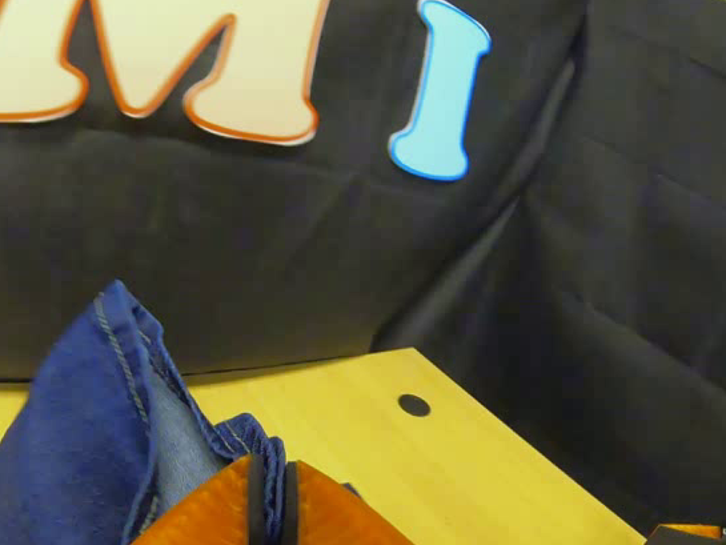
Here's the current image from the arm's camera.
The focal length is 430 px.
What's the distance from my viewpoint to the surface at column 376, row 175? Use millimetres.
497 millimetres

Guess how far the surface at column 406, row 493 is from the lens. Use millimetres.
424 millimetres

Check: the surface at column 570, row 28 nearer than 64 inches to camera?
Yes

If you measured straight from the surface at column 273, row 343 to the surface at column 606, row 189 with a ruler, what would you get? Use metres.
0.731 metres

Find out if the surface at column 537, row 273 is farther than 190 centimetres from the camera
No

